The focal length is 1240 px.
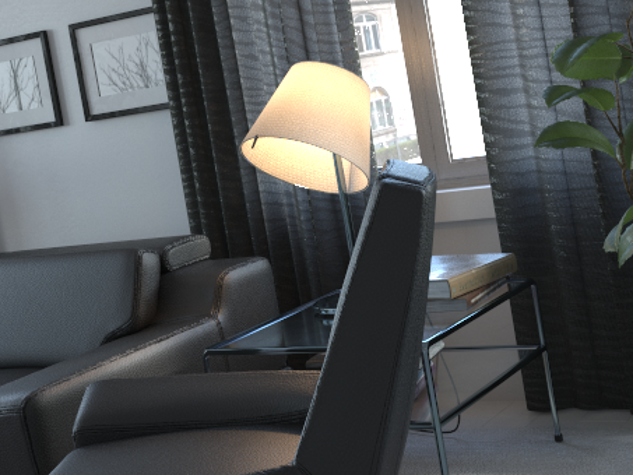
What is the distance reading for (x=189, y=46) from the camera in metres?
3.72

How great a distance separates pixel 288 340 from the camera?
2.83 m

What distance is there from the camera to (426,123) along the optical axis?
349cm

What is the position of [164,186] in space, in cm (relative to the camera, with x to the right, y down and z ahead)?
(-49, -17, 402)

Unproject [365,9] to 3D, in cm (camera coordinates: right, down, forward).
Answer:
(14, -66, 355)

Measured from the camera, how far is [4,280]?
349 cm

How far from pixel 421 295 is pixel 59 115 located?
8.26 ft

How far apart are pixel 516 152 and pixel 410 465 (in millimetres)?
840

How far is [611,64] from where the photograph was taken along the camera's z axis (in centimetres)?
238

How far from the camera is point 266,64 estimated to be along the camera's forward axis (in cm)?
357

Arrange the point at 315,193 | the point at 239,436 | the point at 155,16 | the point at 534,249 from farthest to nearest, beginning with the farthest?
the point at 155,16 > the point at 315,193 > the point at 534,249 > the point at 239,436

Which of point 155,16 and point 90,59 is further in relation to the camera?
point 90,59

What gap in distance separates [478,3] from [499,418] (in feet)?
3.64

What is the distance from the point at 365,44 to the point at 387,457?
1.89 m

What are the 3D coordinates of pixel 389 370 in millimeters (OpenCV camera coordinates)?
(110, 200, 1890)

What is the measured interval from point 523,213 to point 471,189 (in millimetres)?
206

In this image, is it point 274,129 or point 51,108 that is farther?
point 51,108

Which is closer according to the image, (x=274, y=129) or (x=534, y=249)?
(x=274, y=129)

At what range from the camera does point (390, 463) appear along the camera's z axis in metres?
1.93

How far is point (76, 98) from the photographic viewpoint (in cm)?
415

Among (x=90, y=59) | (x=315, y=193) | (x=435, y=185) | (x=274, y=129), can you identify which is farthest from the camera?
(x=90, y=59)

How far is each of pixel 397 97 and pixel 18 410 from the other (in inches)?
57.7

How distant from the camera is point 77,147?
4190 millimetres
